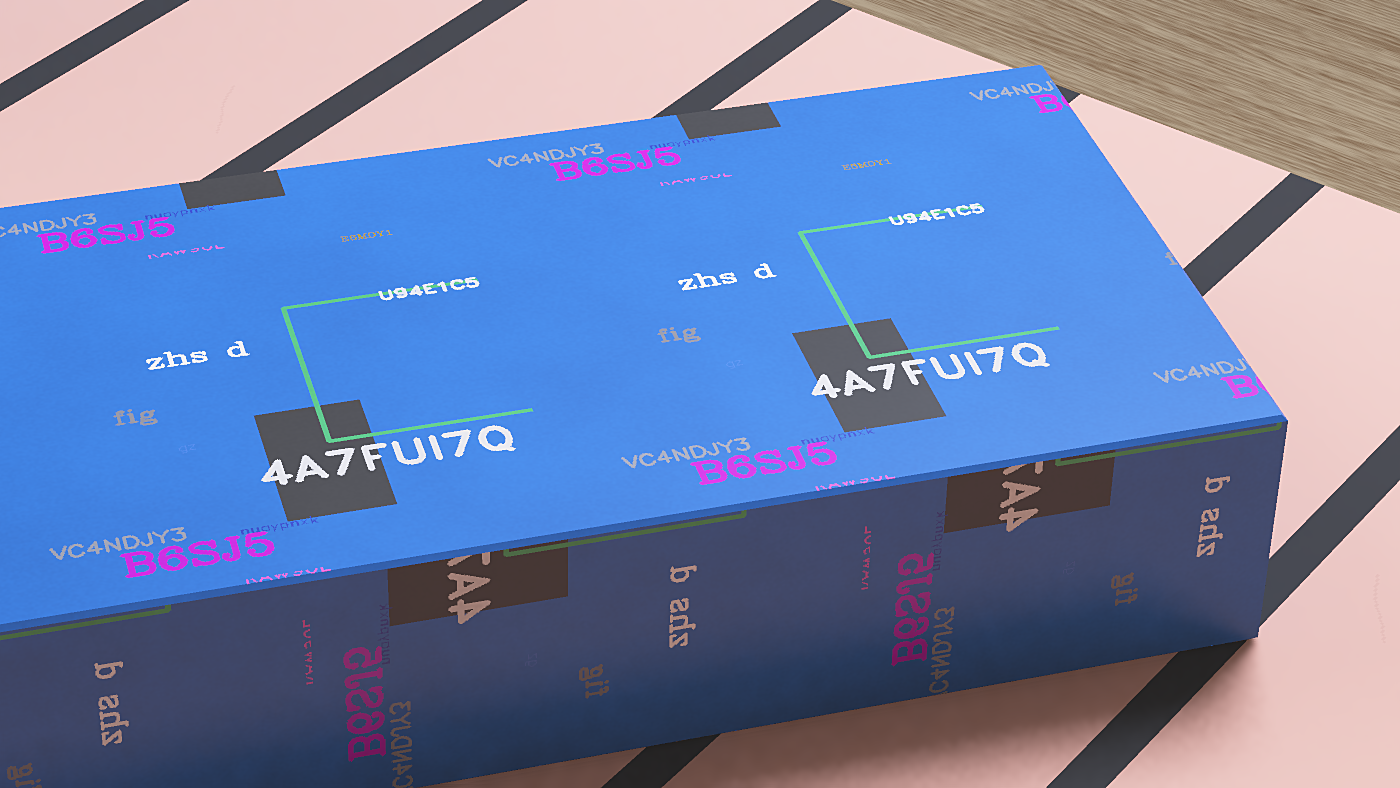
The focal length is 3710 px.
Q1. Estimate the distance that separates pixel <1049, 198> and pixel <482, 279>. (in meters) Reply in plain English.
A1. Between pixel <1049, 198> and pixel <482, 279>, the distance is 0.098 meters.

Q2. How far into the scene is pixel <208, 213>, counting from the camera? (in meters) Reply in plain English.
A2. The camera sees pixel <208, 213> at a depth of 0.615 meters.

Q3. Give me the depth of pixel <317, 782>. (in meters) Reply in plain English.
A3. Pixel <317, 782> is at a depth of 0.562 meters.

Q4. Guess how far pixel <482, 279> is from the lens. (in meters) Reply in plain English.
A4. The camera sees pixel <482, 279> at a depth of 0.601 meters.

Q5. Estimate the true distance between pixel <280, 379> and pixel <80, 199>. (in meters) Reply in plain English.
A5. The actual distance between pixel <280, 379> and pixel <80, 199> is close to 0.063 meters.

